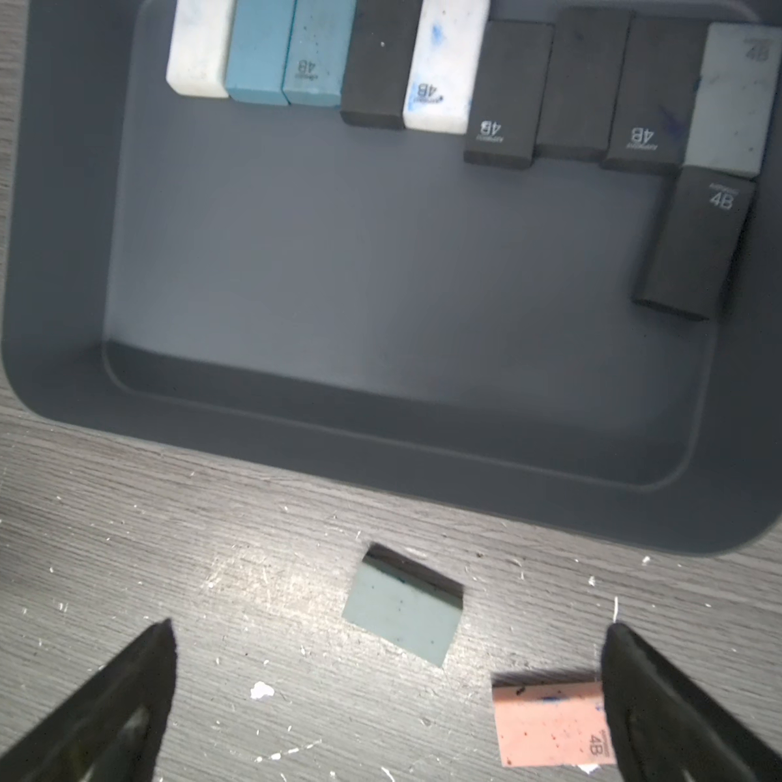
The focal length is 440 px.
Imagine a barrier running down the left edge of the frame. Which would be nearer to it sideways, the salmon-pink eraser seen at x=550, y=718 or the teal eraser seen at x=259, y=28?
The teal eraser

If the goal is to get the teal eraser seen at x=259, y=28 nearer the photo's vertical midline, should I tap its right or left side?
Left

If the items were listed from top to bottom as they appear in the image, would the salmon-pink eraser seen at x=550, y=718 come before the teal eraser seen at x=259, y=28?
No

If the salmon-pink eraser seen at x=550, y=718 were in the middle of the frame, which direction, left or right, would the camera turn to put the grey-green eraser seen at x=398, y=607 there instead?
Left

